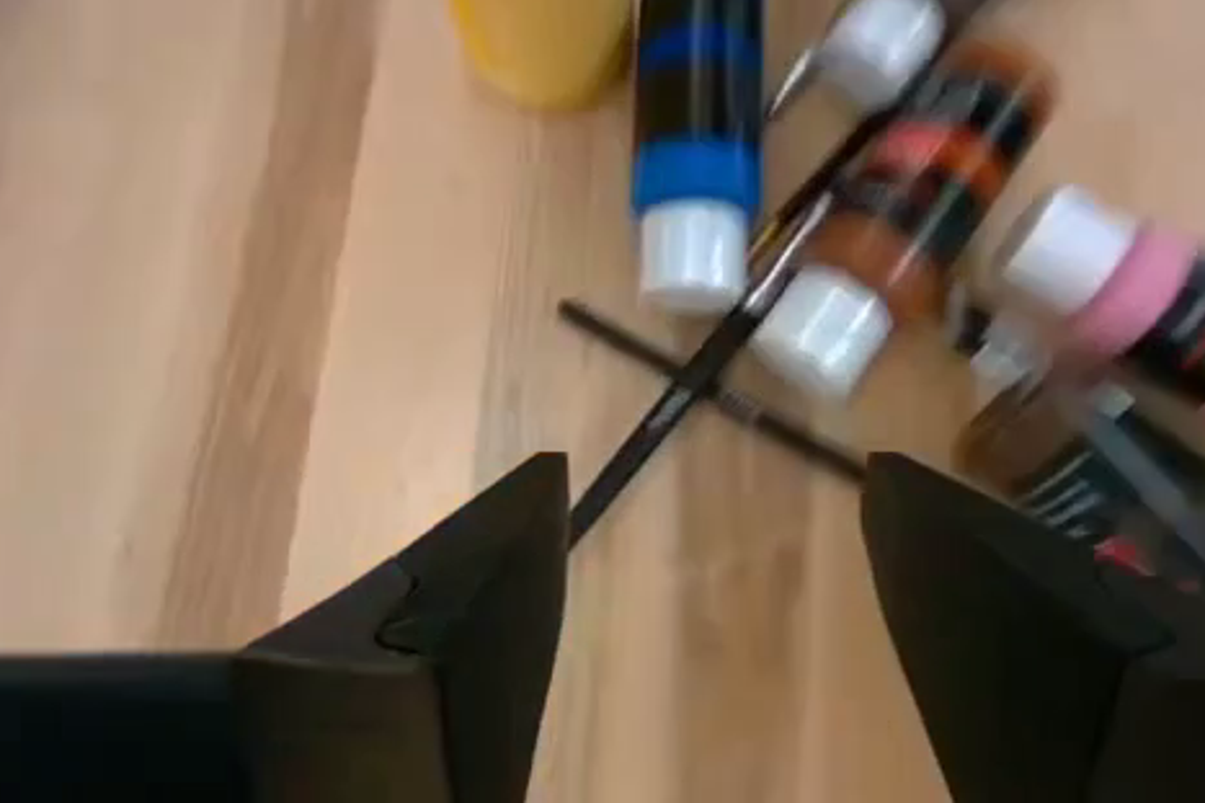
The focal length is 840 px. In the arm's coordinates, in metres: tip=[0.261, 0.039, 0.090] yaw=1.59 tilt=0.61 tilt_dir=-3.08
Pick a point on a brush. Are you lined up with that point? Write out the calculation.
Brush: at (703, 378)
Where the gripper would land, going straight down: (702, 529)
Offset right in the image: about 0.001 m
Offset up in the image: about 0.037 m
Image right, in the arm's axes = (cos(yaw), sin(yaw)) = (cos(1.59), sin(1.59)) = (-0.019, 1.000)
Image up, in the arm's axes = (-sin(yaw), cos(yaw)) = (-1.000, -0.019)
Move = offset right * image right + offset up * image up = 0.001 * (-0.019, 1.000) + 0.037 * (-1.000, -0.019) = (-0.037, 0.000) m
New position = tip + move = (0.261, 0.039) + (-0.037, 0.000) = (0.224, 0.039) m
Distance to move = sqrt((-0.037)^2 + 0.000^2) = 0.037 m
Lined up (within 0.02 m)? 0.037 >= 0.02, so no
